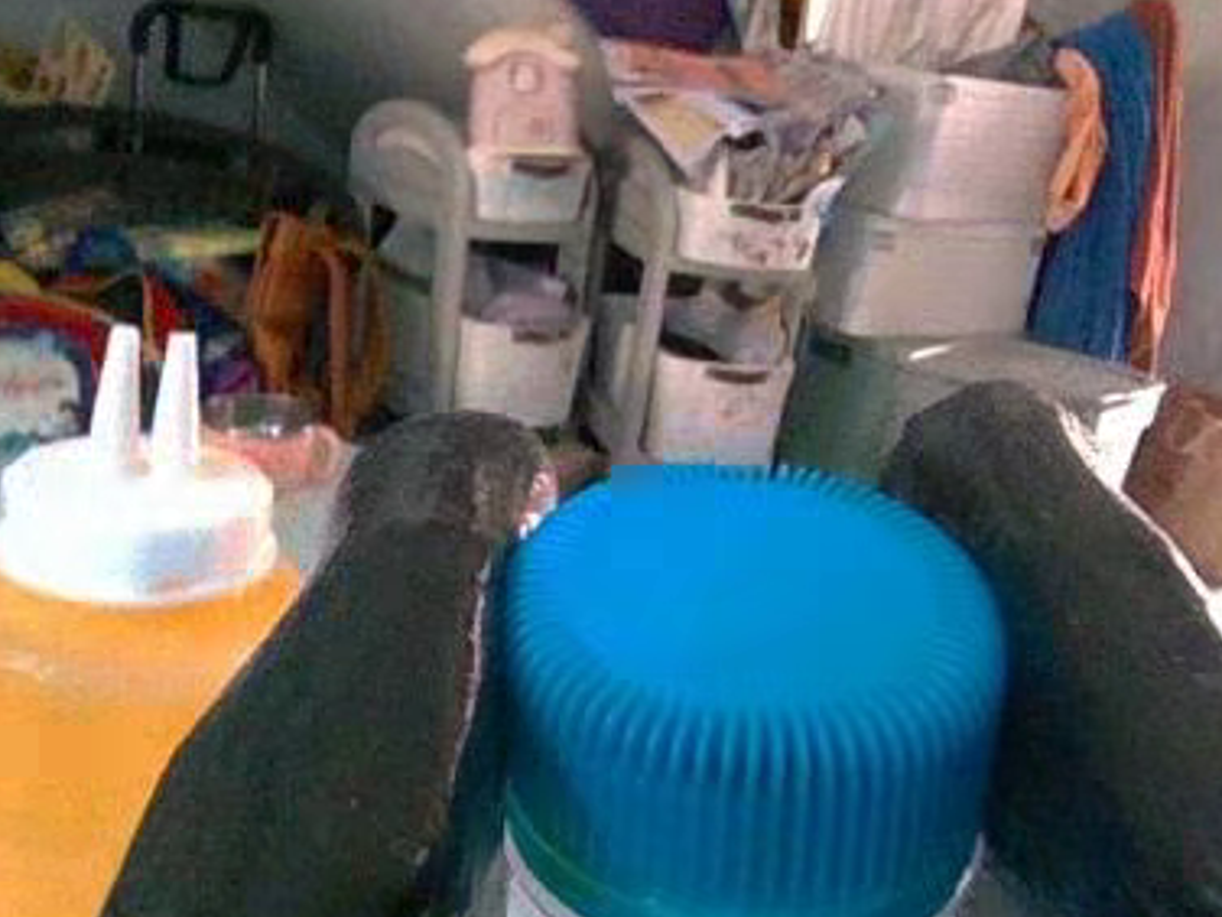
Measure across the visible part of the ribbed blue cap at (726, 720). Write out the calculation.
True size ~ 2.5 cm
Edge pixels: (511, 720), (996, 720)
Size in the image = 996 - 511 = 485 px
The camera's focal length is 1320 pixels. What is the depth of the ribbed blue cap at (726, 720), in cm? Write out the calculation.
Distance from the camera = focal length * true size / size in the image = 1320 * 2.5 / 485 = 6.8 cm
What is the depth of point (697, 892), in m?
0.069
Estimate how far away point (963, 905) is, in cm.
7.8
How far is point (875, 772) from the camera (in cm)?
6.6
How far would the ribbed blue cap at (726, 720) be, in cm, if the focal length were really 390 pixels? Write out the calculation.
Distance from the camera = focal length * true size / size in the image = 390 * 2.5 / 485 = 2.0 cm
